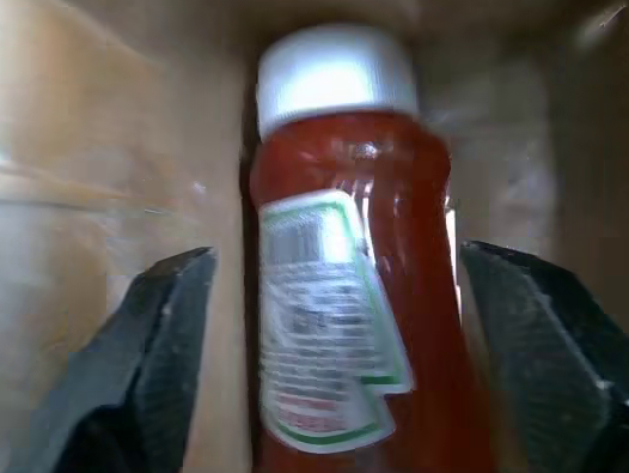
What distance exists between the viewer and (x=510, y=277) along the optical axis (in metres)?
0.08

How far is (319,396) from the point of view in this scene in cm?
11.3

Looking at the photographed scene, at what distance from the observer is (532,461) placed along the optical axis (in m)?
0.08

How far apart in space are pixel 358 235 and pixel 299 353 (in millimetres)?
32

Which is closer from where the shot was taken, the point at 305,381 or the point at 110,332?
the point at 110,332

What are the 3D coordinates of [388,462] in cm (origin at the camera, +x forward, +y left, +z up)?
(10.7, -1.6, -5.0)

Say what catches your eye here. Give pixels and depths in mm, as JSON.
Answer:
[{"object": "red bottle", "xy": [347, 326], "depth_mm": 112}]

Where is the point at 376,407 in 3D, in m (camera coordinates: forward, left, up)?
(0.109, -0.014, -0.039)

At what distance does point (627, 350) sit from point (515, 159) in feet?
0.27

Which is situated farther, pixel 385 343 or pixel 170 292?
pixel 385 343

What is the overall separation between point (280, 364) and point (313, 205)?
41 mm

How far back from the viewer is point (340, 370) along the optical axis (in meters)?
0.11

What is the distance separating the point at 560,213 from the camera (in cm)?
13.2

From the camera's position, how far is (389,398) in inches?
4.30

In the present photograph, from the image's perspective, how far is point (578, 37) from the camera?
124 millimetres

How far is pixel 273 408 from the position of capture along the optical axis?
0.12m

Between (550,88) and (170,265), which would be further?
(550,88)

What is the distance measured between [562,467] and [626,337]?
21 millimetres
